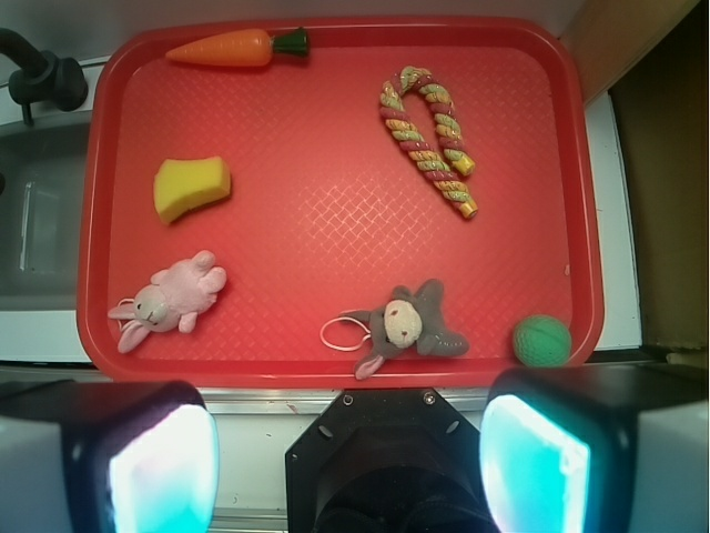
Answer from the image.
Operator: Find the grey plush mouse. Give the pixel, then the depth in cm.
Robot: (405, 323), 27.3 cm
Operator: distance from camera to the toy carrot?
Robot: From where the picture was taken, the toy carrot is about 31.8 cm away.
Operator: Point to the pink plush bunny, then give the depth in cm.
Robot: (169, 300), 29.1 cm
Operator: What depth would a depth sensor at the camera report for the spot at pixel (362, 211)?
Robot: The spot at pixel (362, 211) has a depth from the camera of 31.9 cm.
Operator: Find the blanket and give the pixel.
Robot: This photo doesn't show any blanket.
Operator: Locate the yellow sponge and estimate the distance from the camera (cm).
Robot: (190, 188), 30.3 cm
